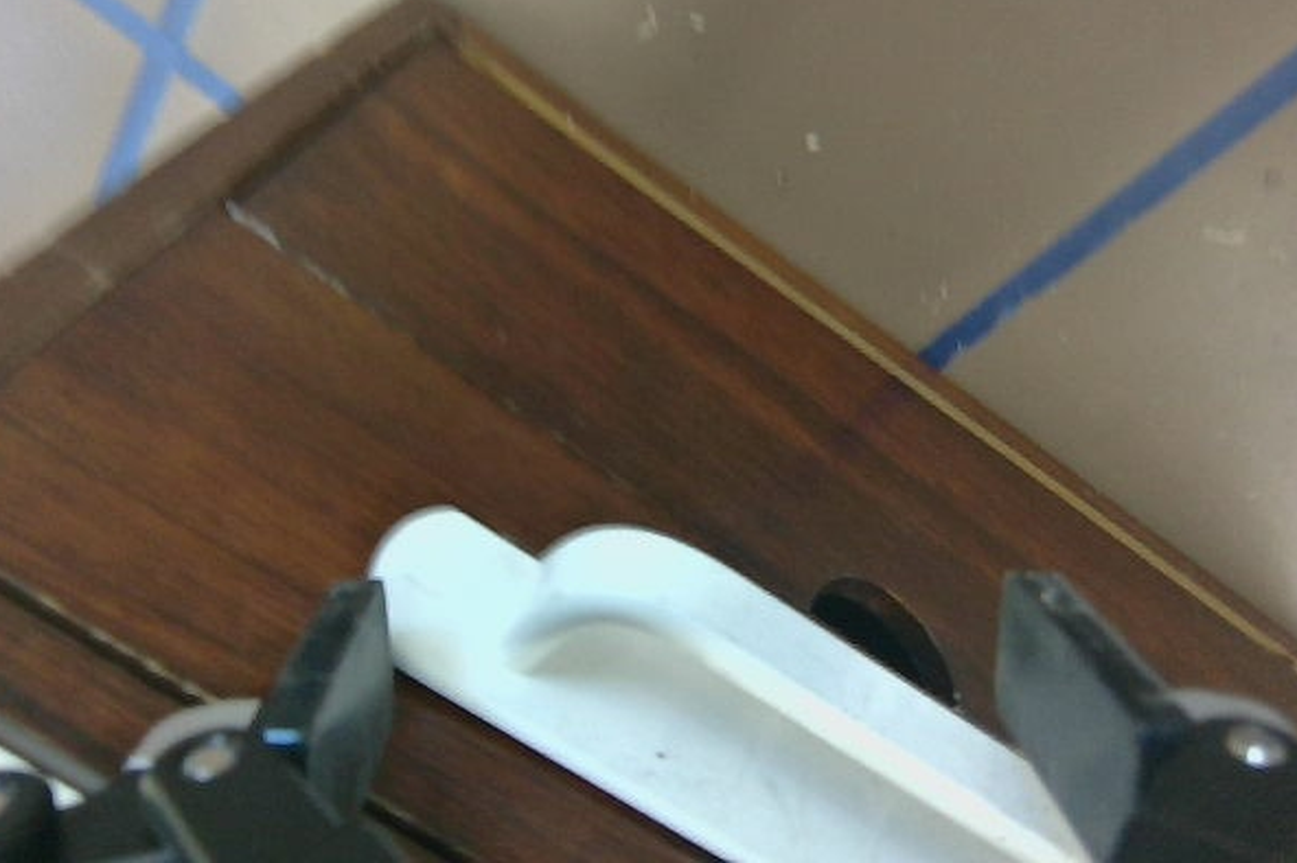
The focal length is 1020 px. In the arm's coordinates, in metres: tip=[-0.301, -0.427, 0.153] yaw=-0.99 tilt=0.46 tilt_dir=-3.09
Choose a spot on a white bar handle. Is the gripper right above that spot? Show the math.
White bar handle: pixel (647, 636)
Spot straight below the gripper: (693, 583)
Gap right in the image ≈ -0.004 m
Gap up in the image ≈ 0.001 m
Image right, in the arm's axes = (cos(yaw), sin(yaw)) = (cos(-0.99), sin(-0.99)) = (0.549, -0.836)
Image up, in the arm's axes = (-sin(yaw), cos(yaw)) = (0.836, 0.549)
Move = gap right × image right + gap up × image up = -0.004 × (0.549, -0.836) + 0.001 × (0.836, 0.549) = (-0.001, 0.004) m
Goal = tip + move = (-0.301, -0.427) + (-0.001, 0.004) = (-0.302, -0.423) m
Distance to move = √((-0.001)² + 0.004²) = 0.004 m
Lined up (within 0.02 m)? 0.004 < 0.02, so yes
